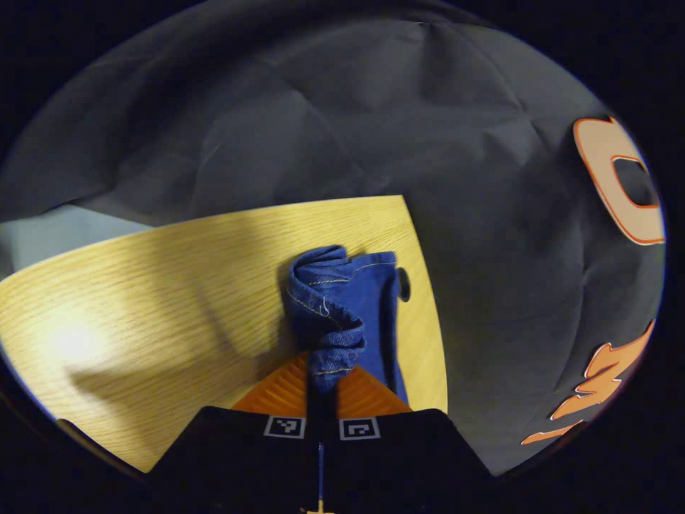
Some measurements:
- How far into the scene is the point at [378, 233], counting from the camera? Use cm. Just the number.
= 31.1
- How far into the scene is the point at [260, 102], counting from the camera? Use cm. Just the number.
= 31.9
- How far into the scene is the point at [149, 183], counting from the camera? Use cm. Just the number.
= 44.0
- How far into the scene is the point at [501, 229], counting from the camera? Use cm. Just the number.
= 35.5
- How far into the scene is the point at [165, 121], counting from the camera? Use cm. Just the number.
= 28.5
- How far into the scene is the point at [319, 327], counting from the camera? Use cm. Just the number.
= 14.1
